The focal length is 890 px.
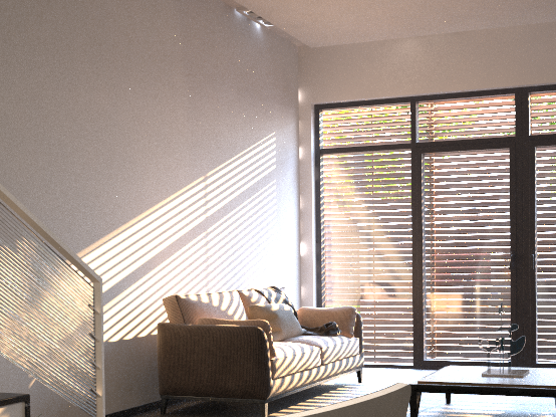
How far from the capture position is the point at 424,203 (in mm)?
9513

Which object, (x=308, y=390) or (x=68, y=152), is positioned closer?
(x=68, y=152)

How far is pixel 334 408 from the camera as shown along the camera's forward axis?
116cm

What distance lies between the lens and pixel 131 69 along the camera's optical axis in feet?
22.8

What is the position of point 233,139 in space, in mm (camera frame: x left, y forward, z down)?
(415, 8465, -643)

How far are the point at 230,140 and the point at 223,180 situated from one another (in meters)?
0.41

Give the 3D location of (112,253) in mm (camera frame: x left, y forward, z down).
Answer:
(1208, 6577, 335)

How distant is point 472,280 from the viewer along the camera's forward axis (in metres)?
9.25

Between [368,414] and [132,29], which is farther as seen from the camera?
[132,29]

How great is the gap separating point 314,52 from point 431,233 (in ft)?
7.76

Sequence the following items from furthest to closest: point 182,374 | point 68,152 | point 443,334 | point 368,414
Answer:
point 443,334 > point 182,374 > point 68,152 > point 368,414

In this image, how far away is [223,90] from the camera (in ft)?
27.3

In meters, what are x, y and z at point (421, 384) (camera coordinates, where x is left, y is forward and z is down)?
(-0.98, 5.97, 1.20)

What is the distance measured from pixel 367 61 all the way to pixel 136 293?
4.15m

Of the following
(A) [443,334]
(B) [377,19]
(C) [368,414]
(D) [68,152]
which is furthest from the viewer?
(A) [443,334]

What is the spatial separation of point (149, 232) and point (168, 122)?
3.16 ft

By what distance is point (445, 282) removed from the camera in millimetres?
9370

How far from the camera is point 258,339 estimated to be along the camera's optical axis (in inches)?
250

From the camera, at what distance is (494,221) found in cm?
920

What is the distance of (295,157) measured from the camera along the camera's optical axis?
32.3 feet

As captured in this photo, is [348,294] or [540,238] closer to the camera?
[540,238]

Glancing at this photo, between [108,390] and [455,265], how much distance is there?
4317 millimetres

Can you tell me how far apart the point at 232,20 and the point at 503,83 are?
281cm
